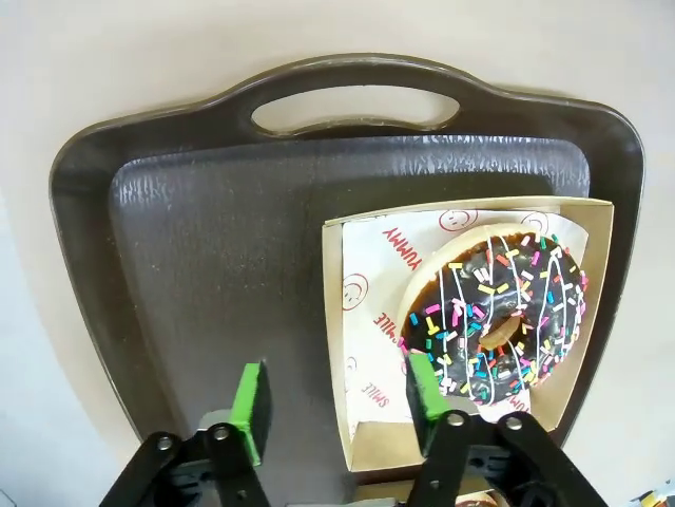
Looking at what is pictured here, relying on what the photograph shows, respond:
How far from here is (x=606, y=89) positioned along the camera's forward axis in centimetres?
15.3

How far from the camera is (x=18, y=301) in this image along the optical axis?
0.640 ft

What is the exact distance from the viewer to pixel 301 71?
120mm

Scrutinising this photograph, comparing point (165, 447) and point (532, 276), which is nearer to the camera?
point (165, 447)

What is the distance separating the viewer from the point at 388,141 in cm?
16.2

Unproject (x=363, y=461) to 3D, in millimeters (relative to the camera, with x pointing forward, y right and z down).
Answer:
(199, 16, 117)

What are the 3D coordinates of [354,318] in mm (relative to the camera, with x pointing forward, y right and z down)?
(180, 9, 28)

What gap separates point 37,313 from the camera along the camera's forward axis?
0.20 m

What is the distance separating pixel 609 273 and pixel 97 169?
270 mm

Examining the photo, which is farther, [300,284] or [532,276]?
[300,284]

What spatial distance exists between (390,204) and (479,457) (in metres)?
0.12

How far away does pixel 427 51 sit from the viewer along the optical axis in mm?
150

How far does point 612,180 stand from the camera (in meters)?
0.16

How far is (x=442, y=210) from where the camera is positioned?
0.511ft

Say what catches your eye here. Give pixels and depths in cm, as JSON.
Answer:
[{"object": "dark sprinkled donut", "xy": [496, 318], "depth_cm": 15.1}]

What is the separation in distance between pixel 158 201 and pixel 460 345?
0.15 metres

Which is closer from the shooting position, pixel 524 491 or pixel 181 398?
pixel 524 491

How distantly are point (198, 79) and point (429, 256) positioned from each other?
0.13m
